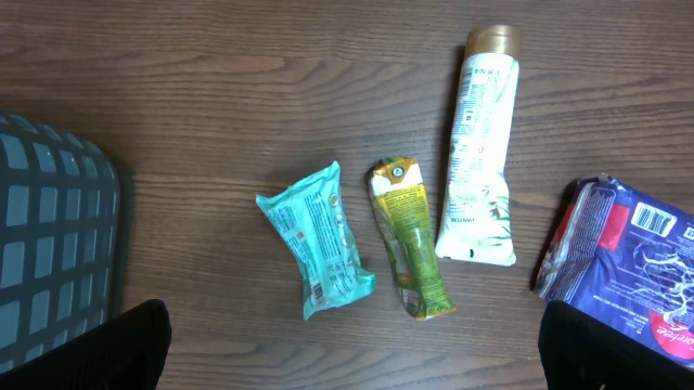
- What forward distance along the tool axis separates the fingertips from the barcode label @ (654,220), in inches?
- Estimated 6.8 inches.
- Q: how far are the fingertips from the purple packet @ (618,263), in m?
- Looks like 0.290 meters.
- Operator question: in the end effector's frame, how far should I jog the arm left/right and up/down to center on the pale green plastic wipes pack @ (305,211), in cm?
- You'd move 3.9 centimeters to the left and 8.1 centimeters down.
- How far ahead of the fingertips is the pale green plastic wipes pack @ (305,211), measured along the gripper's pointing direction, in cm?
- Roughly 21.0 centimeters.
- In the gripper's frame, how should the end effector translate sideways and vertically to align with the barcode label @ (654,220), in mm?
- Aligning the claw with the barcode label @ (654,220) in the end effector's frame takes 246 millimeters to the right and 69 millimeters down.
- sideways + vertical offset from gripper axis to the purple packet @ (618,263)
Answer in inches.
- The alignment correction needed for the purple packet @ (618,263) in the tool frame is 8.6 inches to the right and 4.0 inches down.
